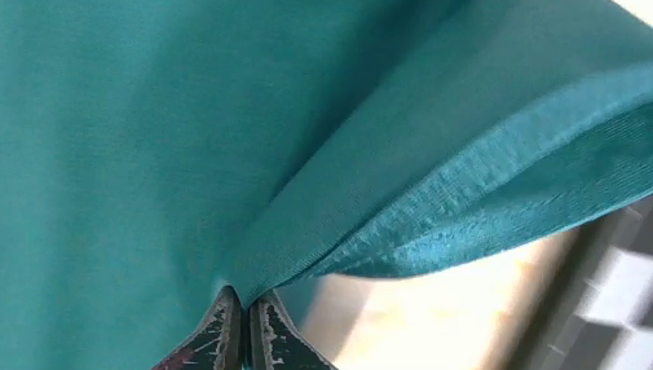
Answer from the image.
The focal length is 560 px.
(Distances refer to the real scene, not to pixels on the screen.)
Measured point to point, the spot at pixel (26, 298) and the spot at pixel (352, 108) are 0.135 meters apart.
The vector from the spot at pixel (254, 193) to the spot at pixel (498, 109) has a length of 0.102 meters.
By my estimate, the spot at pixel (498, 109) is 0.128 meters from the camera.
